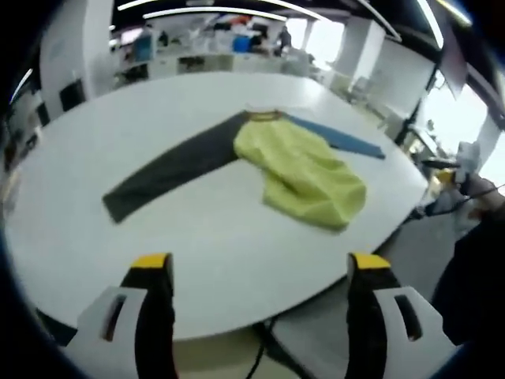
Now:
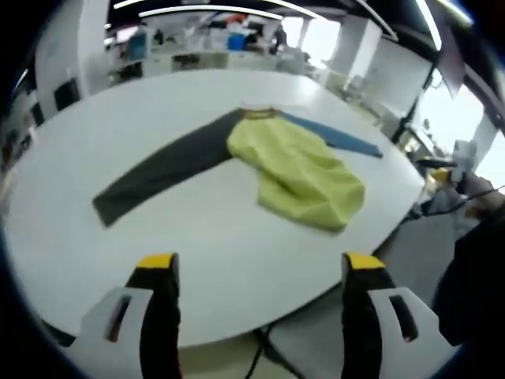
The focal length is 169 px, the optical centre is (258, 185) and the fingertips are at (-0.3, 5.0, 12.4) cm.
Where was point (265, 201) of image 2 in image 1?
[270, 200]
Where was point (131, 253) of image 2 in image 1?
[137, 250]
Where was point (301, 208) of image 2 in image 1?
[304, 207]
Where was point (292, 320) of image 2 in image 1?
[294, 314]
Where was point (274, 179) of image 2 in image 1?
[279, 179]
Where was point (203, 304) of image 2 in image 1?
[205, 299]
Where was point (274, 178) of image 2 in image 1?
[279, 179]
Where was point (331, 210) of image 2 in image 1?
[333, 209]
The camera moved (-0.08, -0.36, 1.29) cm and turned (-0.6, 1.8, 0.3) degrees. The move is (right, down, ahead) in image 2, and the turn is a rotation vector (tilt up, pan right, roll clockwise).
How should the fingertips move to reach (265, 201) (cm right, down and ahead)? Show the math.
In image 1: (270, 200)
Lens distortion: small
Without the rotation = (270, 200) rotated by (0.6, -1.8, -0.3) degrees = (265, 198)
Parallax in y = 198 - 201 = -3 px, too small to triangulate
Depth ≈ 29.6 cm
Right of the camera = (x - centre x) · depth / focal length = (265 - 258) · 29.6 / 169 = 1.2 cm
Down from the camera = (y - centre y) · depth / focal length = (201 - 185) · 29.6 / 169 = 2.8 cm
From the fingertips = (right, down, depth) - fingertips = (1.2, 2.8, 29.6) - (-0.3, 5.0, 12.4) = (1.5, -2.2, 17.2) cm
Would closing now pinch that exact spot? no
